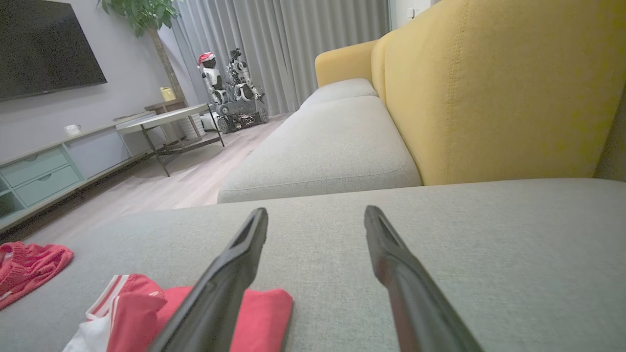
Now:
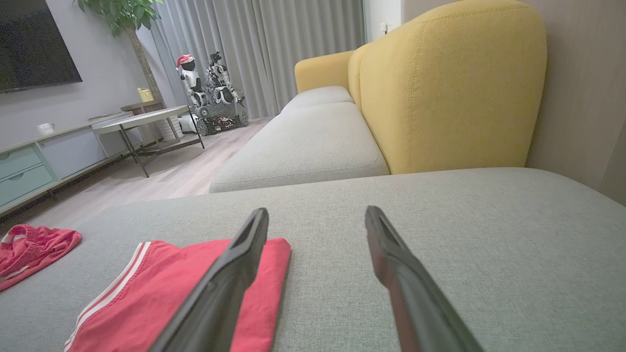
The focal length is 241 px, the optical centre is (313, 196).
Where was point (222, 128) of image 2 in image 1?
[242, 125]
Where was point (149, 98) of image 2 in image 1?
[172, 97]
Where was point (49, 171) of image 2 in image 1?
[76, 172]
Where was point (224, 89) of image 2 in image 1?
[244, 86]
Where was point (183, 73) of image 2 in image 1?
[204, 71]
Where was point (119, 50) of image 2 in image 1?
[142, 50]
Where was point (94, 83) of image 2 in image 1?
[118, 84]
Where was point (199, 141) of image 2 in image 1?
[219, 139]
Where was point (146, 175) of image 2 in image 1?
[168, 174]
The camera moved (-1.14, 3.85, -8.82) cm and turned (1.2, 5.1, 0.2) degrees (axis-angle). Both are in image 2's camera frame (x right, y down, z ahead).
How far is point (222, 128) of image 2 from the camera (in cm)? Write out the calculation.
Match in image 1: (242, 125)
Lens distortion: small
Without the rotation = (242, 125) rotated by (-1.2, -5.1, -0.2) degrees = (218, 129)
Shift in x = 218 - 222 = -4 px, too small to triangulate
Depth by eye ≈ 326.7 cm
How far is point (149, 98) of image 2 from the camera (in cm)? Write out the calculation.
Match in image 1: (172, 97)
Lens distortion: small
Without the rotation = (172, 97) rotated by (-1.2, -5.1, -0.2) degrees = (143, 98)
Shift in x = 143 - 149 = -6 px, too small to triangulate
Depth by eye ≈ 282.1 cm
